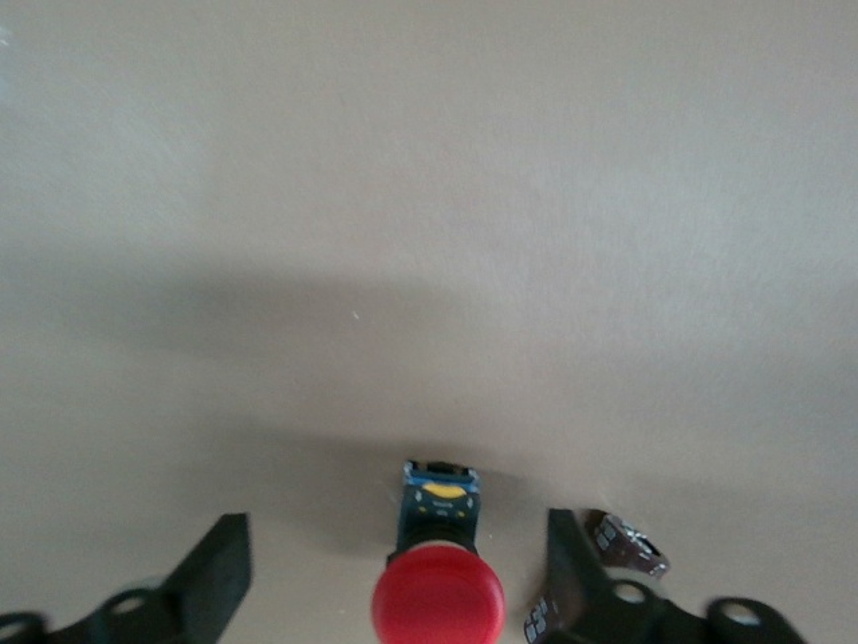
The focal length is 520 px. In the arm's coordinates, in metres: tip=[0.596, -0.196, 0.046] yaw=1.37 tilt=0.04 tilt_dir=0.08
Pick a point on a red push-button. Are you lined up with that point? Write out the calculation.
Red push-button: at (437, 601)
Going straight down, the gripper lands at: (400, 524)
Error right in the picture ≈ 0.011 m
Error up in the picture ≈ -0.012 m
Picture right, in the arm's axes = (cos(yaw), sin(yaw)) = (cos(1.37), sin(1.37)) = (0.199, 0.980)
Picture up, in the arm's axes = (-sin(yaw), cos(yaw)) = (-0.980, 0.199)
Move = error right × picture right + error up × picture up = 0.011 × (0.199, 0.980) + (-0.012) × (-0.980, 0.199) = (0.014, 0.008) m
Target = tip + move = (0.596, -0.196) + (0.014, 0.008) = (0.610, -0.188) m
Length of the move = √(0.014² + 0.008²) = 0.016 m
Lined up (within 0.02 m)? 0.016 < 0.02, so yes
